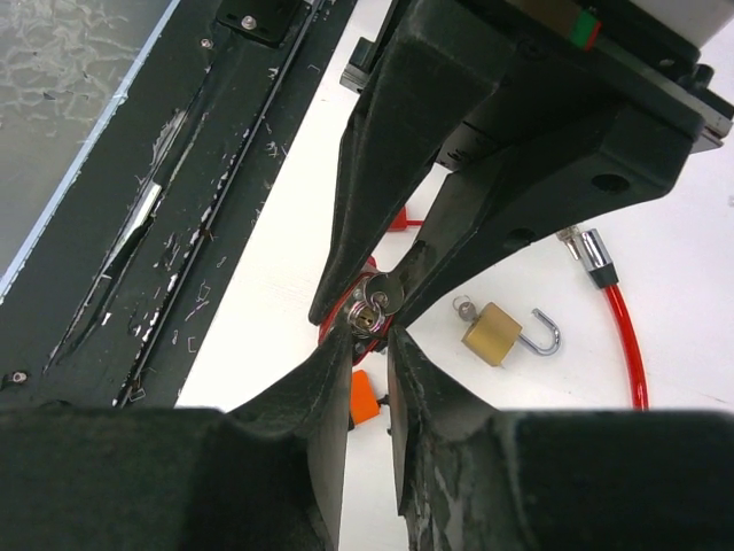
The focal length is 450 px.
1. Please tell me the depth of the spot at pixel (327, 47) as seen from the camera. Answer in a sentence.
The camera is separated from the spot at pixel (327, 47) by 48.8 cm.
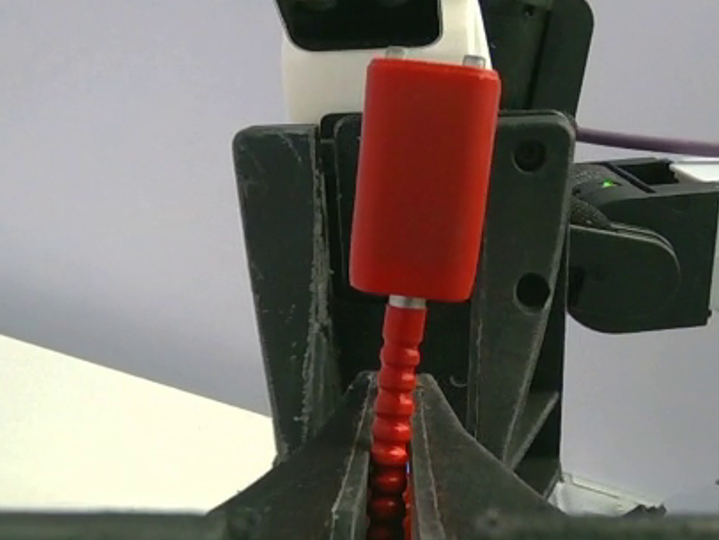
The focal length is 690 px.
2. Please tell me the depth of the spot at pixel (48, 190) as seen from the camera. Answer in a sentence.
The camera is separated from the spot at pixel (48, 190) by 66.7 cm.
